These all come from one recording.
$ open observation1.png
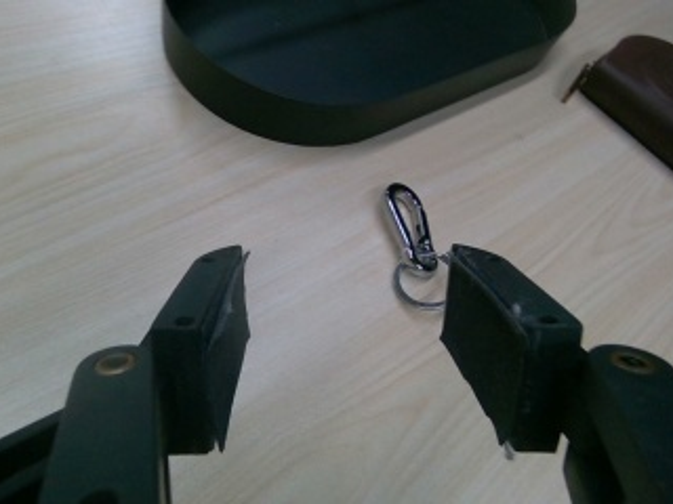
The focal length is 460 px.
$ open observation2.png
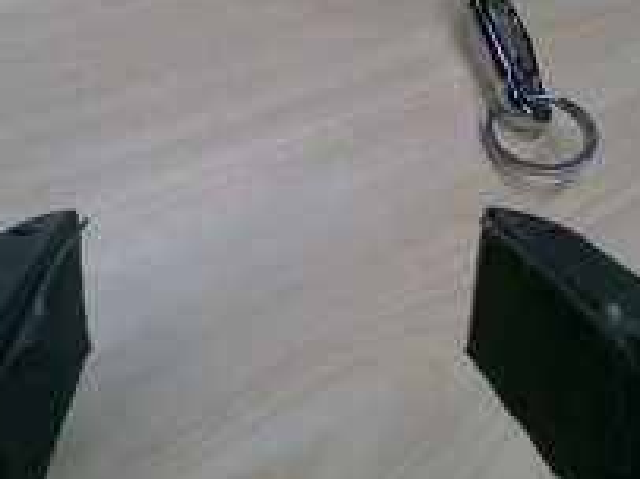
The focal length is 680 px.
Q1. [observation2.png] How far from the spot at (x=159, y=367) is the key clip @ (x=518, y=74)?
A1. 0.136 m

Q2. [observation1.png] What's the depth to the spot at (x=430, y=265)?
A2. 0.213 m

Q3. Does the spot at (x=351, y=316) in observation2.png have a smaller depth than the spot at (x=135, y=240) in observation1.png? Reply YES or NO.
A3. YES

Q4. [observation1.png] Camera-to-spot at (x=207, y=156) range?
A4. 0.213 m

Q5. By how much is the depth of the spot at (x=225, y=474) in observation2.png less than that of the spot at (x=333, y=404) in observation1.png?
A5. 0.044 m

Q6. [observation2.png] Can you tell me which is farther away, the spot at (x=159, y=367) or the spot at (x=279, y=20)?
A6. the spot at (x=279, y=20)

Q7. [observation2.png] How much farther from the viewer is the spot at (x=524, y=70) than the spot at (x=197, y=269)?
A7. 0.063 m

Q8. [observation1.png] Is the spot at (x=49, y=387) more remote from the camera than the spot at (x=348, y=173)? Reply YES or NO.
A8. NO

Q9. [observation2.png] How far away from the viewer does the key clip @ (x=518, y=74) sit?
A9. 0.207 m

